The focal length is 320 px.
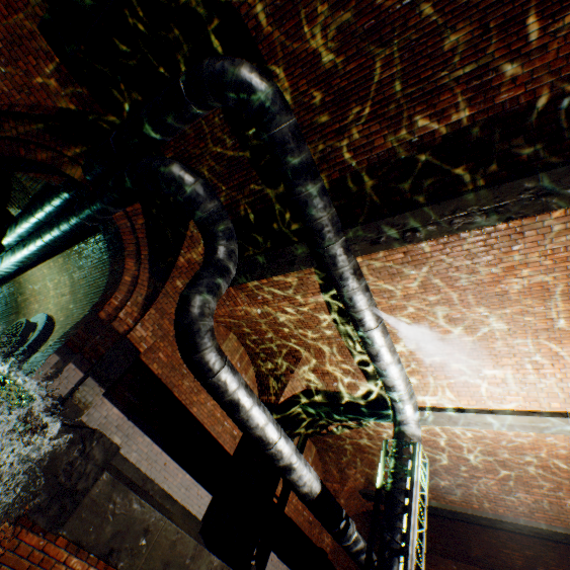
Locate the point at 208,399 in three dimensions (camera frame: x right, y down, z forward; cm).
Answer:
(-200, 295, 818)

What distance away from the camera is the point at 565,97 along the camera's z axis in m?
3.93

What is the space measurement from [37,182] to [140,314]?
4.82 meters

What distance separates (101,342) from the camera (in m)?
6.14

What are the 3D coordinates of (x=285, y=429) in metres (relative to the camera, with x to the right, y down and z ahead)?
(-0.03, 4.37, 9.66)

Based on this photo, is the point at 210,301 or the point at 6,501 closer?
the point at 6,501

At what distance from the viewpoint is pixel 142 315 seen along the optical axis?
22.8ft

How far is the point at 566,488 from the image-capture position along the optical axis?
8287mm

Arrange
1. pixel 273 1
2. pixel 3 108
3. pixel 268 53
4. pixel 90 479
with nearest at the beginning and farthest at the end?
pixel 90 479 < pixel 273 1 < pixel 268 53 < pixel 3 108

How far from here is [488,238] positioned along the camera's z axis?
5081mm

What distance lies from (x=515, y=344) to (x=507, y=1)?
532cm

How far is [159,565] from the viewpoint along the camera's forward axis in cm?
413

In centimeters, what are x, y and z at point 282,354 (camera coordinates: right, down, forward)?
(-8, 198, 908)

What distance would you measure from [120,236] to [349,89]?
543 cm

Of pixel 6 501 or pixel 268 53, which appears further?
pixel 268 53

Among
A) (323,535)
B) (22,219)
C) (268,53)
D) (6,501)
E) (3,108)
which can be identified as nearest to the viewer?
(6,501)

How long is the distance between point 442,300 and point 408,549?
14.3 feet

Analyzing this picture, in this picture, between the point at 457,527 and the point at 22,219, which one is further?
the point at 457,527

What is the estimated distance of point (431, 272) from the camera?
588 cm

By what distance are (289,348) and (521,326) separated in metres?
5.15

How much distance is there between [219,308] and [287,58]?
5.20 meters

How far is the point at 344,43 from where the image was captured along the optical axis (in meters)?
4.45

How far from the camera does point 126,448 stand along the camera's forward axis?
6.26 metres
